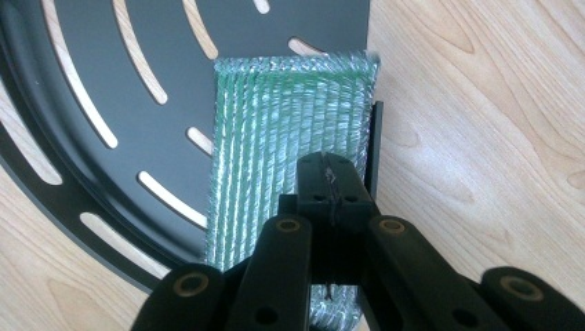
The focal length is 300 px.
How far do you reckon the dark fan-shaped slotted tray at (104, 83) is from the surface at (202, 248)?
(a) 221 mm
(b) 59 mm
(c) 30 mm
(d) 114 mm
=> d
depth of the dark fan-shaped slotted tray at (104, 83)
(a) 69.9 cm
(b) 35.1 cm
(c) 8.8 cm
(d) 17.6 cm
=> d
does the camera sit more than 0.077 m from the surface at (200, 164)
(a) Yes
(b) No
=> a
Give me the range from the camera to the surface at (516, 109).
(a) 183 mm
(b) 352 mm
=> a
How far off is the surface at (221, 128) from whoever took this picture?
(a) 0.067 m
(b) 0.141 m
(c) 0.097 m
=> b
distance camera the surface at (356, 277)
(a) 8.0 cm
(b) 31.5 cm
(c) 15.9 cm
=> a
